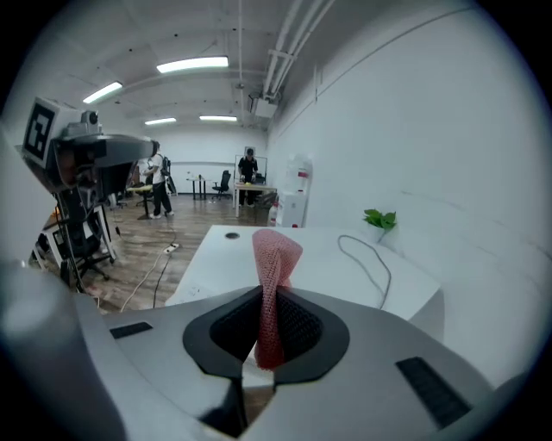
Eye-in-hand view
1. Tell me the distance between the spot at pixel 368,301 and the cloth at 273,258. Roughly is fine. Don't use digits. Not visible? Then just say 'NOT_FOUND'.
fourteen inches
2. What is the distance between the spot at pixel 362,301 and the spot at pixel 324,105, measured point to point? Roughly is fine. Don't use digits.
seventy-two inches
